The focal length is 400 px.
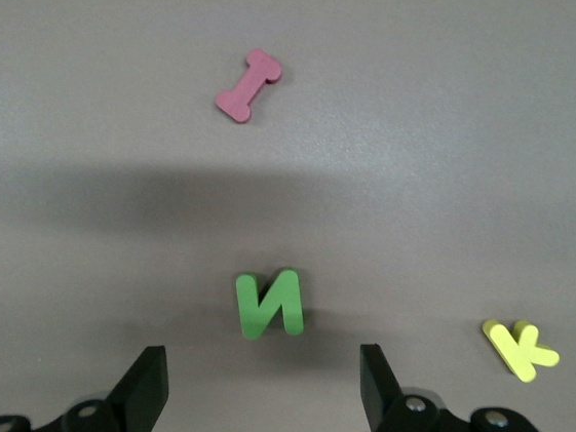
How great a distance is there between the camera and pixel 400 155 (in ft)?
0.62

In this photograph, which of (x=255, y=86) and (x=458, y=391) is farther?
(x=458, y=391)

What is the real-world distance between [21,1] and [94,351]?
0.17 meters

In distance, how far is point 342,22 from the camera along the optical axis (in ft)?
0.60

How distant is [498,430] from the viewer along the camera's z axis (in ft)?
0.31

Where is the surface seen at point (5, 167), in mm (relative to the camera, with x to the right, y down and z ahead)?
(-134, -23, 187)

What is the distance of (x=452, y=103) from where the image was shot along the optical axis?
0.608ft

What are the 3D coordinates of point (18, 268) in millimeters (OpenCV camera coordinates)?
(-131, 25, 192)

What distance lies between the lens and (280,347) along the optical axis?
0.20 metres

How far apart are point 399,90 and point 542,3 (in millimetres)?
77

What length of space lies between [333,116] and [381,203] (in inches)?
1.86

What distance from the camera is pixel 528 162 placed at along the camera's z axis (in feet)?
0.62

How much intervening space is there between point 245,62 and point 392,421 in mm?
156

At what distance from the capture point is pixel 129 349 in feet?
0.64

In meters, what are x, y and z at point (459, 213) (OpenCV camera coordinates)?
(0.083, -0.001, 0.190)

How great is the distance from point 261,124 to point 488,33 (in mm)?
114

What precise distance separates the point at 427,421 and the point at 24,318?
19.0 cm

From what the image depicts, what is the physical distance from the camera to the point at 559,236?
19.2 cm

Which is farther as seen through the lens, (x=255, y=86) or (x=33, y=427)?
(x=33, y=427)

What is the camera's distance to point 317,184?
0.620 ft
